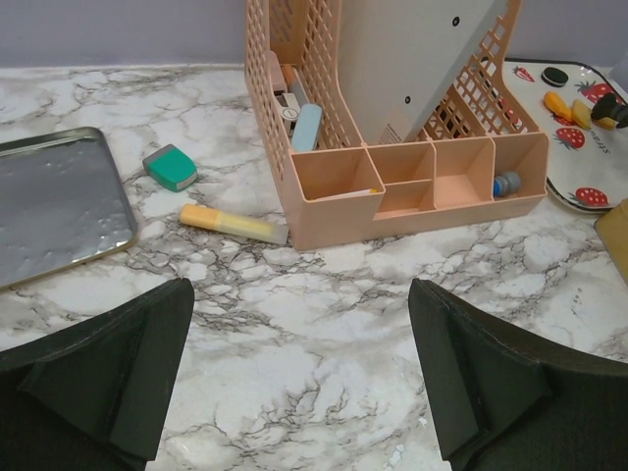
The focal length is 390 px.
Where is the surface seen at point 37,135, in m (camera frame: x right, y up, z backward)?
(-0.333, 0.125, -0.454)

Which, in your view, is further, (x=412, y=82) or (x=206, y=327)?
(x=412, y=82)

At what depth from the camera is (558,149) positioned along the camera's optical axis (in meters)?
0.60

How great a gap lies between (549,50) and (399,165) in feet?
1.71

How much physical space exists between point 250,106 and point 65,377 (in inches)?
20.63

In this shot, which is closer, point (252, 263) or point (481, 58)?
point (252, 263)

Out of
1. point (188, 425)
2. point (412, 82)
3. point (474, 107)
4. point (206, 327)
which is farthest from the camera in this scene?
point (474, 107)

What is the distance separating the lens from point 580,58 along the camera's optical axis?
2.473ft

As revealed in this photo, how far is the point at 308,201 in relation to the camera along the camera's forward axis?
14.19 inches

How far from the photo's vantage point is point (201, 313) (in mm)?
374

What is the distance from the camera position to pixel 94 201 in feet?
1.38

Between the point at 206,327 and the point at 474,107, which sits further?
the point at 474,107

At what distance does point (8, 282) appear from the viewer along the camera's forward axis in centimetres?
36.0

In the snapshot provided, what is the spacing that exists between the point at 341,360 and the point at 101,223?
29.0 centimetres

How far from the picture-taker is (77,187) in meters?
0.43

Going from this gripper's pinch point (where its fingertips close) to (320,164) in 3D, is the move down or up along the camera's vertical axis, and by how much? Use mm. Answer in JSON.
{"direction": "up", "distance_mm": 99}

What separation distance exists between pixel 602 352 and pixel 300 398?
0.34 meters

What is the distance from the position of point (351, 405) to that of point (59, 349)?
12.19 inches

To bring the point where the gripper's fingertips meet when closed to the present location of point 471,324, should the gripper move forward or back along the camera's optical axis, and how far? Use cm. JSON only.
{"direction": "back", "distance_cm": 5.3}

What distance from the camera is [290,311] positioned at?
389 millimetres

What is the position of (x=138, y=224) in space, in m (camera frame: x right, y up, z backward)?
(-0.195, 0.018, -0.418)

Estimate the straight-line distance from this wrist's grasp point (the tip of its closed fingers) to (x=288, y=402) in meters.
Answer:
0.23

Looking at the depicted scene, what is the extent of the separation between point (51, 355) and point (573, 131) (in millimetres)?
758

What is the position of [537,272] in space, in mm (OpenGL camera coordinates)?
(267, -39, -464)

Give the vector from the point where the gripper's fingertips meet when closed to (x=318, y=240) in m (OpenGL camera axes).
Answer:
(0.008, 0.018, -0.272)

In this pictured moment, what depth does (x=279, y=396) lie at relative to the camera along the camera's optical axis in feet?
1.13

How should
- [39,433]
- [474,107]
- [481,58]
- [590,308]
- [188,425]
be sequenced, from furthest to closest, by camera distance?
[474,107] → [481,58] → [590,308] → [188,425] → [39,433]
